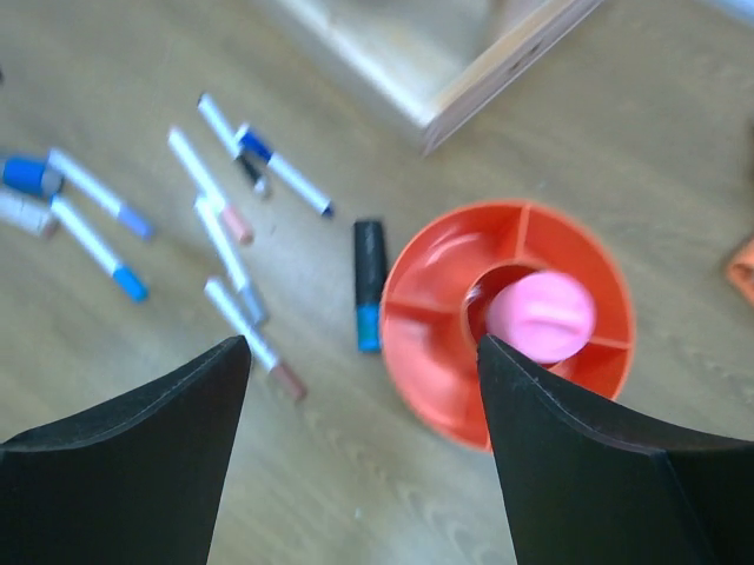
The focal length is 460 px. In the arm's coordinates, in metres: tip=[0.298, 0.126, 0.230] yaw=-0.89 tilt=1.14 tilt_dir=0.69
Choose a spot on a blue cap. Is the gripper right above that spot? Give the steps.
Blue cap: pixel (124, 276)
Where the gripper would land: (381, 384)
Gap right in the image ~ -0.208 m
Gap up in the image ~ 0.088 m
Image right, in the arm's axes = (cos(yaw), sin(yaw)) = (cos(-0.89), sin(-0.89)) = (0.629, -0.777)
Image up, in the arm's axes = (-sin(yaw), cos(yaw)) = (0.777, 0.629)
Move = gap right * image right + gap up * image up = -0.208 * (0.629, -0.777) + 0.088 * (0.777, 0.629) = (-0.062, 0.217) m
Target = tip + move = (0.298, 0.126) + (-0.062, 0.217) = (0.236, 0.343) m
Length of the move = sqrt((-0.062)**2 + 0.217**2) = 0.226 m
Lined up (within 0.02 m)? 0.226 >= 0.02, so no
